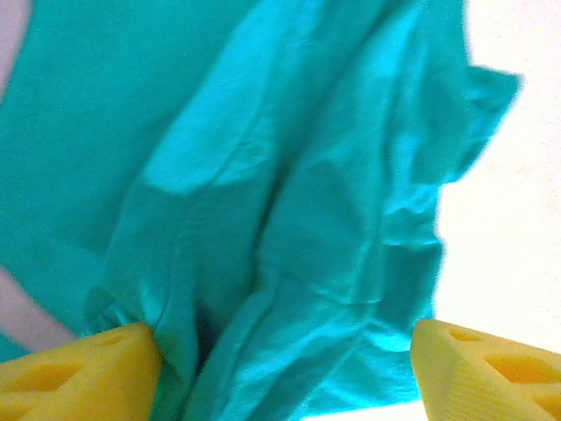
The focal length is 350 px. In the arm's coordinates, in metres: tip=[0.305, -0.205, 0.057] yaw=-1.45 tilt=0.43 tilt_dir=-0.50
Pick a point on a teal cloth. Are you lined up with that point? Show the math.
Teal cloth: at (224, 170)
Spot straight below the gripper: (286, 338)
Error right in the picture ≈ -0.015 m
Error up in the picture ≈ 0.046 m
Picture right, in the arm's axes = (cos(yaw), sin(yaw)) = (cos(-1.45), sin(-1.45)) = (0.121, -0.993)
Picture up, in the arm's axes = (-sin(yaw), cos(yaw)) = (0.993, 0.121)
Move = error right * picture right + error up * picture up = -0.015 * (0.121, -0.993) + 0.046 * (0.993, 0.121) = (0.044, 0.020) m
Goal = tip + move = (0.305, -0.205) + (0.044, 0.020) = (0.349, -0.185) m
Distance to move = sqrt(0.044^2 + 0.020^2) = 0.048 m
Lined up (within 0.02 m)? 0.048 >= 0.02, so no
